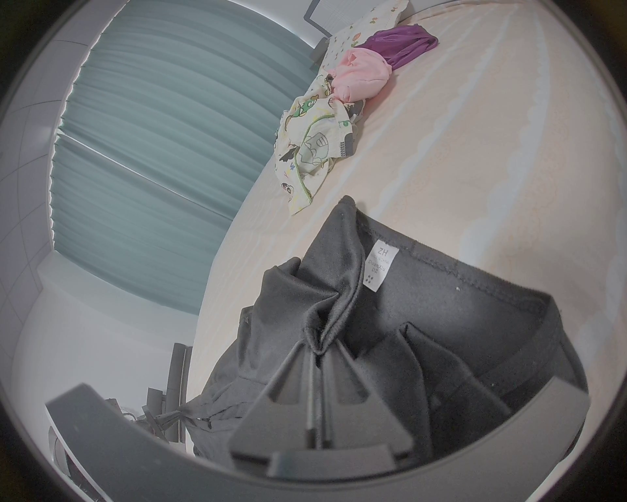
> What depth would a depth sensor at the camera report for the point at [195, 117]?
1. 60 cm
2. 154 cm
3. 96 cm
3
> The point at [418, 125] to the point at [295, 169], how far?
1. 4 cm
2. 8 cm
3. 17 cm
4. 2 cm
3
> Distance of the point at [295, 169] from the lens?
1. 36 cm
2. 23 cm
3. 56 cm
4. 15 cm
2
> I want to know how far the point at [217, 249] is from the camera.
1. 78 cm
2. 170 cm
2
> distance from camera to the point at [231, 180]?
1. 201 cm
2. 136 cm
2
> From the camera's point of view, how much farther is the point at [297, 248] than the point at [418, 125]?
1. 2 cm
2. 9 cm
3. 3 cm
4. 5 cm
2
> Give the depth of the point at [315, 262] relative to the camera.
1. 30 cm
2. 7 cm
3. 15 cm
3
